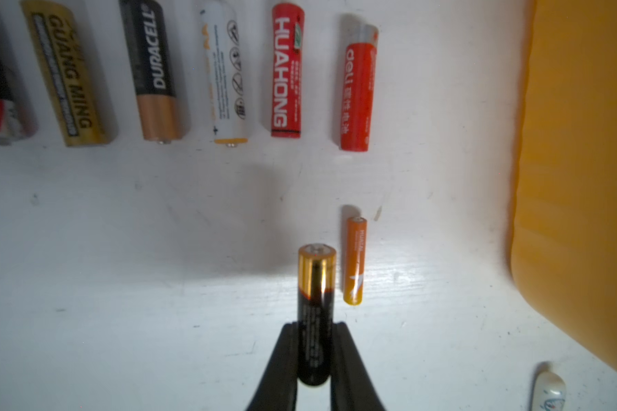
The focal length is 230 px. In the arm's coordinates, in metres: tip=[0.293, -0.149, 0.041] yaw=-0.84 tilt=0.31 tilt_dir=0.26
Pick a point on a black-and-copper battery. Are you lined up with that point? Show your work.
Black-and-copper battery: pixel (315, 254)
Where the gripper would land: (316, 332)
Offset right in the image ≈ -0.001 m
Offset up in the image ≈ 0.036 m
Image right, in the arm's axes = (cos(yaw), sin(yaw)) = (cos(-0.84), sin(-0.84)) = (0.667, -0.745)
Image up, in the arm's axes = (-sin(yaw), cos(yaw)) = (0.745, 0.667)
Move = offset right × image right + offset up × image up = -0.001 × (0.667, -0.745) + 0.036 × (0.745, 0.667) = (0.026, 0.025) m
New position = tip + move = (0.293, -0.149) + (0.026, 0.025) = (0.319, -0.124) m
Distance to move = √(0.026² + 0.025²) = 0.036 m
Lined up (within 0.02 m)? 0.036 ≥ 0.02, so no
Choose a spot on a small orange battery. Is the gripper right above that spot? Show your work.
Small orange battery: pixel (357, 223)
Where the gripper would land: (316, 332)
Offset right in the image ≈ 0.023 m
Offset up in the image ≈ 0.037 m
Image right, in the arm's axes = (cos(yaw), sin(yaw)) = (cos(-0.84), sin(-0.84)) = (0.667, -0.745)
Image up, in the arm's axes = (-sin(yaw), cos(yaw)) = (0.745, 0.667)
Move = offset right × image right + offset up × image up = 0.023 × (0.667, -0.745) + 0.037 × (0.745, 0.667) = (0.043, 0.008) m
New position = tip + move = (0.293, -0.149) + (0.043, 0.008) = (0.336, -0.141) m
Distance to move = √(0.043² + 0.008²) = 0.044 m
Lined up (within 0.02 m)? 0.044 ≥ 0.02, so no
